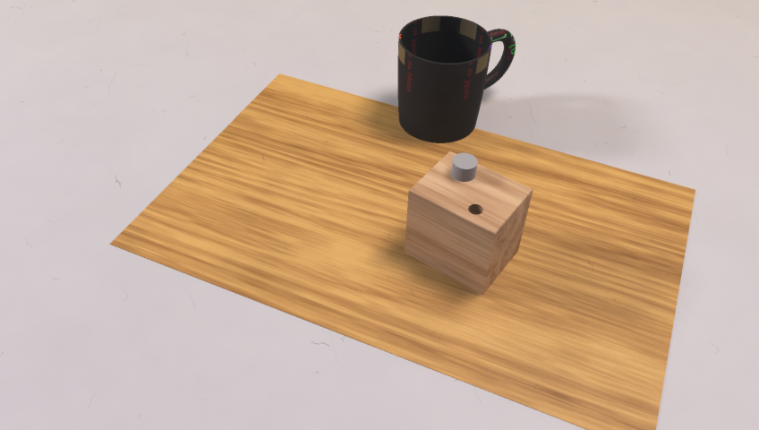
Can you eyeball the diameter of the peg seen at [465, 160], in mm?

16

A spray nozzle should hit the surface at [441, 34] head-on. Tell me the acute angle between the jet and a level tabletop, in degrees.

1

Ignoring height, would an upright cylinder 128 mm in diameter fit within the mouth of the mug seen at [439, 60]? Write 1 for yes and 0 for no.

0

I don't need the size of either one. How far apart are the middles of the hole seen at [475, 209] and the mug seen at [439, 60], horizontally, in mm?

169

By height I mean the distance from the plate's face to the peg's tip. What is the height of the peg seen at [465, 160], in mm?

11

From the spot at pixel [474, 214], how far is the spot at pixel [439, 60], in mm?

208

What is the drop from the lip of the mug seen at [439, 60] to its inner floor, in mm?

71

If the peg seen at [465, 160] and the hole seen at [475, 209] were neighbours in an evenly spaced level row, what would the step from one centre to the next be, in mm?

33

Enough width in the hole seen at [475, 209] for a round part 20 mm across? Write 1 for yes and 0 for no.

0

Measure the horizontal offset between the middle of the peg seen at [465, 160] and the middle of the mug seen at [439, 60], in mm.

136

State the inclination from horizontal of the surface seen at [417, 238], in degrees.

90

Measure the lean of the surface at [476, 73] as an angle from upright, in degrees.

1

